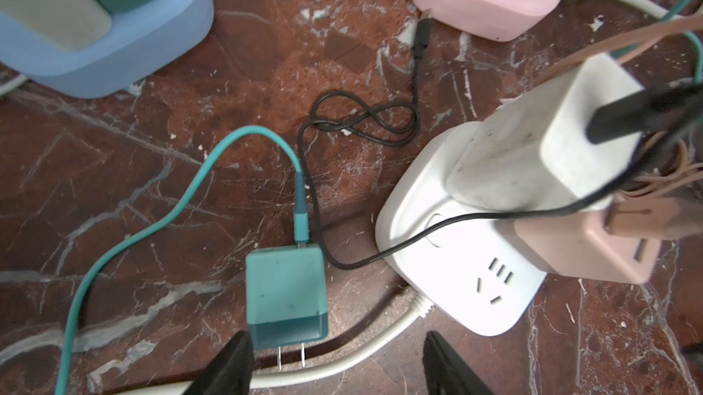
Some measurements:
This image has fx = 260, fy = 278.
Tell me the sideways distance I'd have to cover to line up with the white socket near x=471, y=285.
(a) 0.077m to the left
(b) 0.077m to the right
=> (b) 0.077m to the right
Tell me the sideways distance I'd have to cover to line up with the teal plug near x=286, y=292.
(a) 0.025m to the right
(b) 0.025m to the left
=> (b) 0.025m to the left
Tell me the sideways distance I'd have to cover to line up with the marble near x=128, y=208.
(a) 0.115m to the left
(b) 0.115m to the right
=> (a) 0.115m to the left
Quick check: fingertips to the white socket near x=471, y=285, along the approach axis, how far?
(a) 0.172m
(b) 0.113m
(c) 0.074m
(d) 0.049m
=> (d) 0.049m
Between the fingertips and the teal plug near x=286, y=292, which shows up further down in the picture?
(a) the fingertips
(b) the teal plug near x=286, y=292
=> (a) the fingertips
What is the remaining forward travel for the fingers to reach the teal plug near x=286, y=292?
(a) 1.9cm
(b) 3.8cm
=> (b) 3.8cm
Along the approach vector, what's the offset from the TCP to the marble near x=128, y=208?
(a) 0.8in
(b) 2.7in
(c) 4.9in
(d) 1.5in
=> (b) 2.7in
